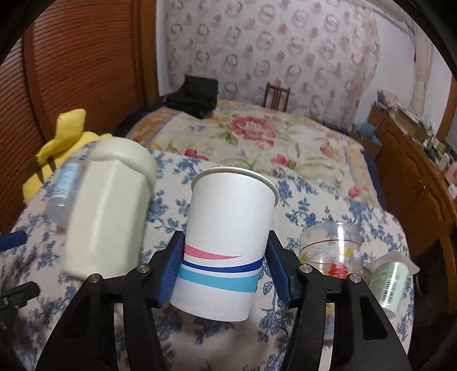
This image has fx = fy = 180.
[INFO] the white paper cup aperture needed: 1.9 inches
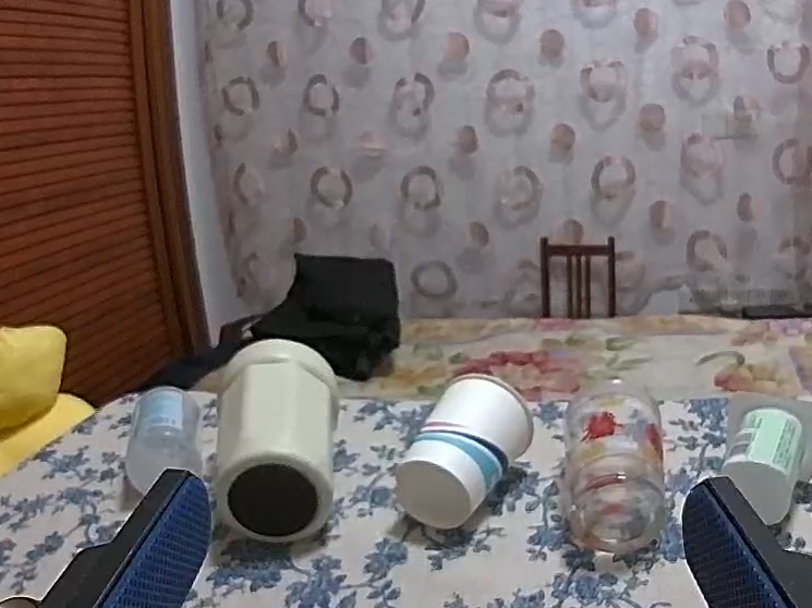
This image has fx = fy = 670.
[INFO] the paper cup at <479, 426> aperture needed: 2.2 inches
